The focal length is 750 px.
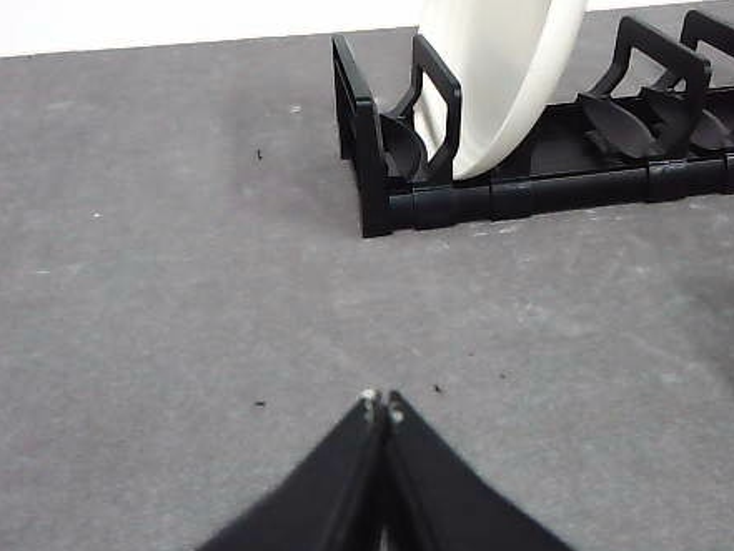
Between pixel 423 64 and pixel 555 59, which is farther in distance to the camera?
pixel 423 64

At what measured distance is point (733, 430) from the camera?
0.931 ft

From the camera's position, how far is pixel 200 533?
0.258 metres

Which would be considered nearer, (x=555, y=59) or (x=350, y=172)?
(x=555, y=59)

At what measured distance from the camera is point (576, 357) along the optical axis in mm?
323

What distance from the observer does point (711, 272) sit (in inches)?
14.57

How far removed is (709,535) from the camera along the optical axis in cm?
24.6

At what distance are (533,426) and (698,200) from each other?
214mm

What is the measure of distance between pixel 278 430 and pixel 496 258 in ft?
0.508

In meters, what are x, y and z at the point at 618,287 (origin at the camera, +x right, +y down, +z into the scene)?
(0.122, 0.006, 0.365)

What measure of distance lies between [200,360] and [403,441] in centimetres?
23.8

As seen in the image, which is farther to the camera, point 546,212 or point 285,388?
point 546,212

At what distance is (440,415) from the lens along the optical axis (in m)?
0.298

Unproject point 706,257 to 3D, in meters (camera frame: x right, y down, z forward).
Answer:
(0.172, -0.009, 0.382)

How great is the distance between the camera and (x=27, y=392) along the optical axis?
320 mm

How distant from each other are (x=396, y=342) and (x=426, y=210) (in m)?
0.105

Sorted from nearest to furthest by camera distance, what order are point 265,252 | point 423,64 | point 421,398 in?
point 421,398 → point 265,252 → point 423,64

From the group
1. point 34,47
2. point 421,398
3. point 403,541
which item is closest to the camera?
point 403,541

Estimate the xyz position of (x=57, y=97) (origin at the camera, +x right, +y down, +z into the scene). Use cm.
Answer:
(-25.0, -14.4, 61.7)

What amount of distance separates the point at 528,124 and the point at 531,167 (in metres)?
0.104

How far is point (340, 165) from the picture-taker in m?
0.496

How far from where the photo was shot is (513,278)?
37.5cm

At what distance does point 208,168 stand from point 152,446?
247mm
